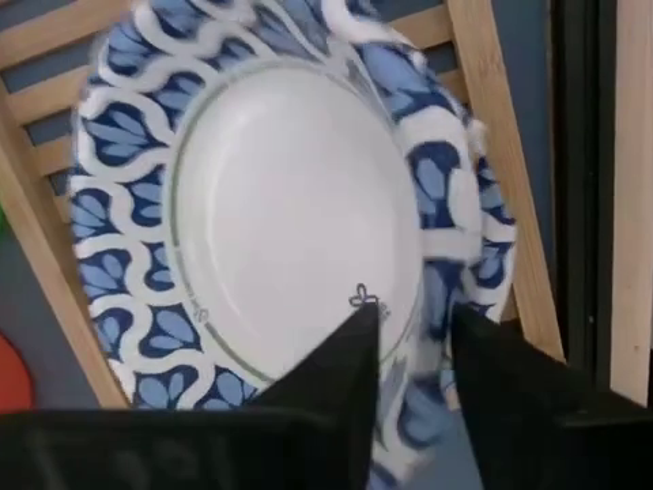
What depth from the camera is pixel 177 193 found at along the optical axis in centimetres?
17.5

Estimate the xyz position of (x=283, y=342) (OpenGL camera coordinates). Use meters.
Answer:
(-0.017, -0.040, -0.181)

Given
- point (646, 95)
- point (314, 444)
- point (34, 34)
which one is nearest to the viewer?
point (314, 444)

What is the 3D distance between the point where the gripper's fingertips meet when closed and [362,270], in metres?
0.06

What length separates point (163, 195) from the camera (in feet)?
0.57

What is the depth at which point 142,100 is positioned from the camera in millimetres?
155

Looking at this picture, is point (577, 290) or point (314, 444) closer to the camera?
point (314, 444)

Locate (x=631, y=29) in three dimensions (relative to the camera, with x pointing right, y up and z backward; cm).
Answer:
(11.1, 7.8, -14.7)

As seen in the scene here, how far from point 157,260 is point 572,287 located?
0.572 ft

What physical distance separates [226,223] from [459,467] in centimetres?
17.3

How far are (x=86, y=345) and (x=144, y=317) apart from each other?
89 mm

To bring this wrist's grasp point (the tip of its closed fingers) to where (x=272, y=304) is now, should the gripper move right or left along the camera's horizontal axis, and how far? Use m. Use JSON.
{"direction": "left", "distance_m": 0.043}

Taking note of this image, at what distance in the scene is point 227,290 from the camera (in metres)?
0.18

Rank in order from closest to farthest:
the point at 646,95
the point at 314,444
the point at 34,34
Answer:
the point at 314,444, the point at 646,95, the point at 34,34

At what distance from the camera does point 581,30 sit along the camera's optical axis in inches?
6.18

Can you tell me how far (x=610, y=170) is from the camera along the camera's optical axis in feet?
0.53

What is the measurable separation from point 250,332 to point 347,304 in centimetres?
4.5

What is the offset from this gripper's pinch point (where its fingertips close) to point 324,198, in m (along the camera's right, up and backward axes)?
(-0.023, 0.036, -0.056)

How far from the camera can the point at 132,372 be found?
178 mm

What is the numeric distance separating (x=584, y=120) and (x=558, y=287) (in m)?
0.07

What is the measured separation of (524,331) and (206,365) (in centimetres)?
13.9

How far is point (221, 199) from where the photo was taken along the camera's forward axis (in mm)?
176

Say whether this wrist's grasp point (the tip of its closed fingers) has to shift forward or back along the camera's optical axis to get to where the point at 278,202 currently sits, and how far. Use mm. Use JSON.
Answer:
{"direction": "forward", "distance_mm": 63}

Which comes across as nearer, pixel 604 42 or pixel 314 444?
pixel 314 444

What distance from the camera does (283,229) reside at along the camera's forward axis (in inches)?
6.79

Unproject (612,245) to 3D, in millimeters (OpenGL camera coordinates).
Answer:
(119, 0, -171)
